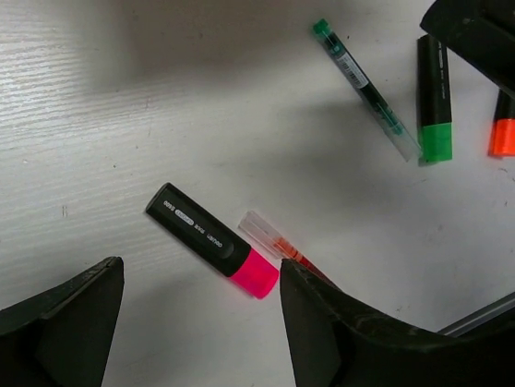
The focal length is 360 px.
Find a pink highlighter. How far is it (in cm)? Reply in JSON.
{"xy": [210, 243], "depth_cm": 23.7}
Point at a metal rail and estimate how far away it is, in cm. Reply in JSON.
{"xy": [478, 319], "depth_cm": 38.2}
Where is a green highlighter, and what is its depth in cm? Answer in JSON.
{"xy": [434, 102], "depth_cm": 29.9}
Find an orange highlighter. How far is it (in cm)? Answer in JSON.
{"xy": [502, 129], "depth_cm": 34.3}
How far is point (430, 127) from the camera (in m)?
0.305
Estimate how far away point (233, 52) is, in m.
0.240
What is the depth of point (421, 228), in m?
0.331
